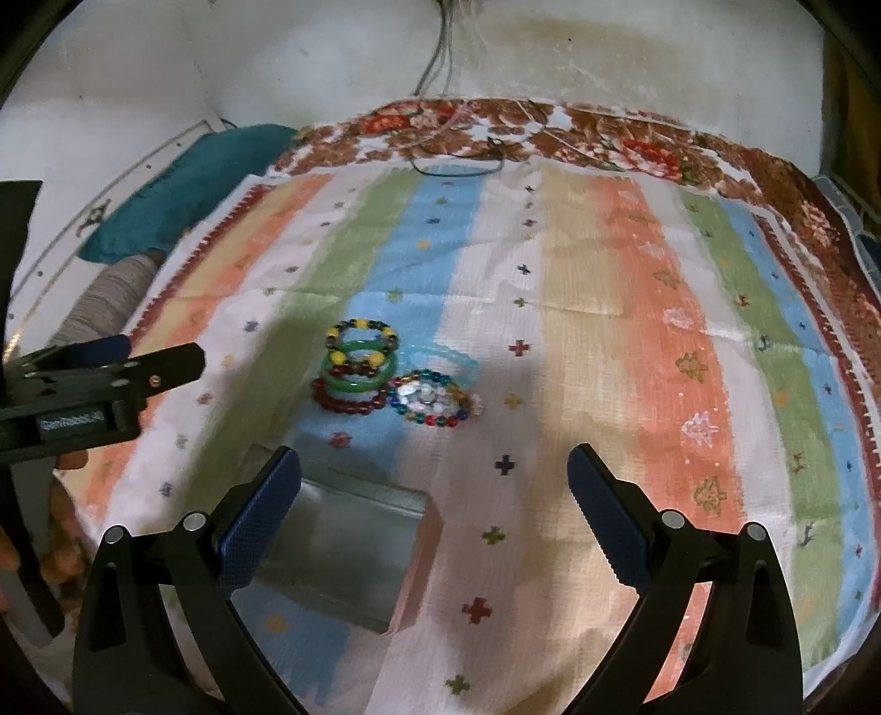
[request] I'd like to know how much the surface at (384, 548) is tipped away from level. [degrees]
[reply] 2 degrees
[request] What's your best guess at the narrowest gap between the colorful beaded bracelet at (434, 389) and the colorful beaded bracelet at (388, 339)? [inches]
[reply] 1 inch
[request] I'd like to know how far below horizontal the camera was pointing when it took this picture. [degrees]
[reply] 53 degrees
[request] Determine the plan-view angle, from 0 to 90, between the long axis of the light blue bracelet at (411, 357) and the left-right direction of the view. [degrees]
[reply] 24 degrees
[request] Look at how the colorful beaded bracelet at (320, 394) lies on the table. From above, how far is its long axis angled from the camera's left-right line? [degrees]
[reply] 7 degrees
